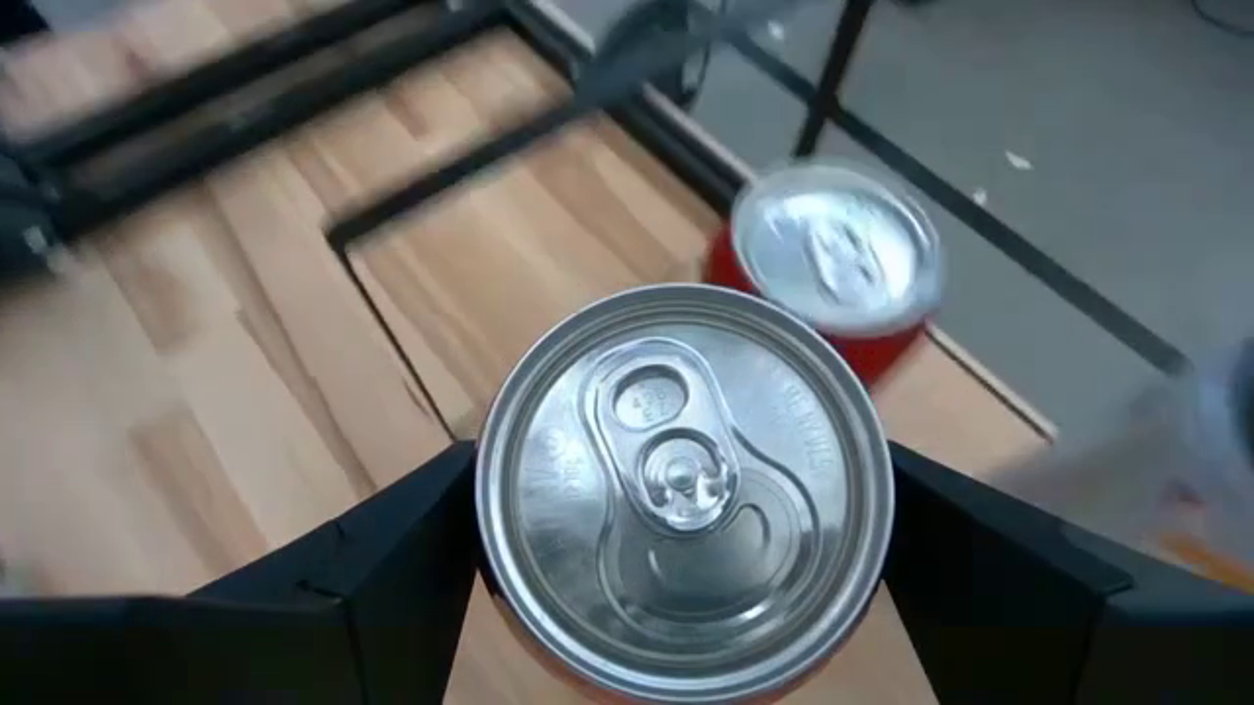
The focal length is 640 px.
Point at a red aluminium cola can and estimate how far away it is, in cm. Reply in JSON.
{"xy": [829, 247], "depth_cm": 16.4}
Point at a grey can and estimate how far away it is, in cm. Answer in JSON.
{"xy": [686, 470], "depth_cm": 8.1}
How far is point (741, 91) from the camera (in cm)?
162.2
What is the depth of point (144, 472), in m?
0.30
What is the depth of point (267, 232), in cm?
36.7
